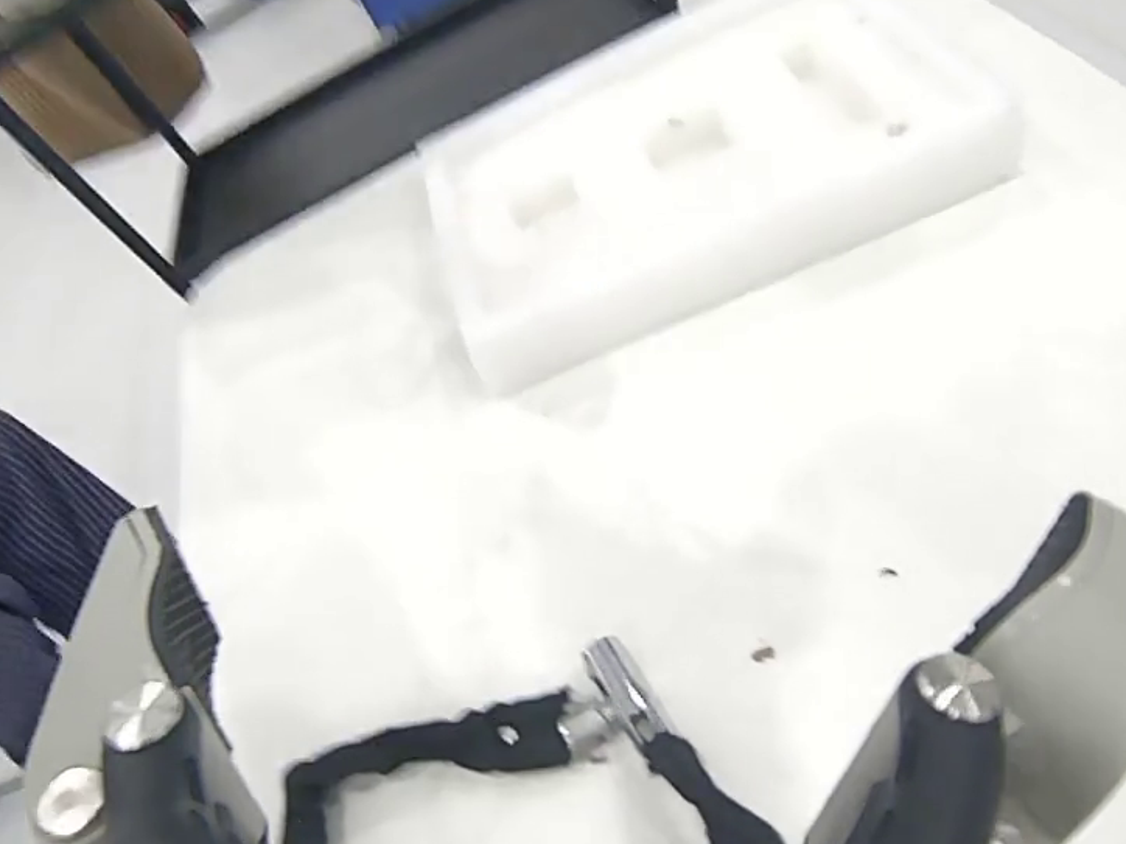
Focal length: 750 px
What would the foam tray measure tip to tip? Somewhere around 305 mm.
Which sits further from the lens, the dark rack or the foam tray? I'd go with the dark rack.
